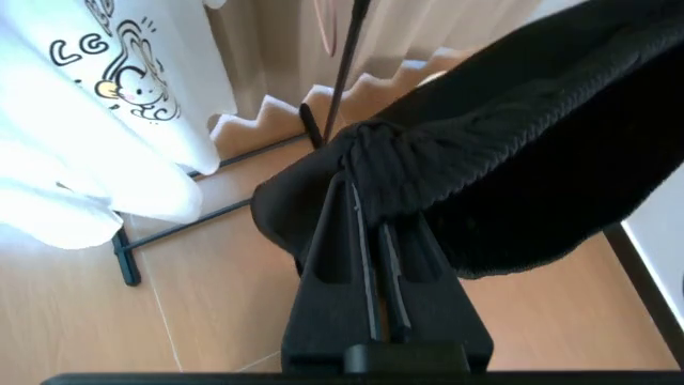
(1) point (255, 364) further from lens than point (495, 292)
Write 1 for yes and 0 for no.
Solution: 0
(2) point (304, 47) further from lens than point (20, 193)
Write 1 for yes and 0 for no.
Solution: 1
(3) point (601, 246) further from lens than point (205, 256)
Write 1 for yes and 0 for no.
Solution: 1
(4) Give the depth of point (244, 193) relative to the camera. Report lengths in mm.
Solution: 1251 mm
(5) how far point (255, 364) from point (495, 292)
Report lengths in mm.
Solution: 879 mm
(6) How much is the distance from point (20, 193) to point (304, 47)? Report lengths in mm.
Solution: 812 mm
